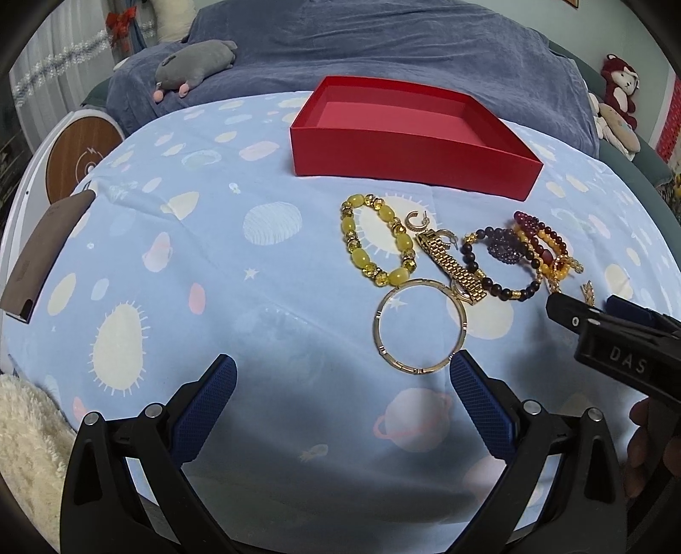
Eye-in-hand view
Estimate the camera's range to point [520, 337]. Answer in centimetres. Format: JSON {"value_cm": 13.9}
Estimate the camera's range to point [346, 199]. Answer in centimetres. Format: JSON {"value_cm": 21.0}
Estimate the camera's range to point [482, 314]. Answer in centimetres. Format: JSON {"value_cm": 15.0}
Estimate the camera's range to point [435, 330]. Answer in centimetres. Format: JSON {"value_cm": 14.4}
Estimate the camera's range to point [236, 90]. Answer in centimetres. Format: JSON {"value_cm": 71.8}
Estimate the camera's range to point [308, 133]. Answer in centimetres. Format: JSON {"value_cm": 19.3}
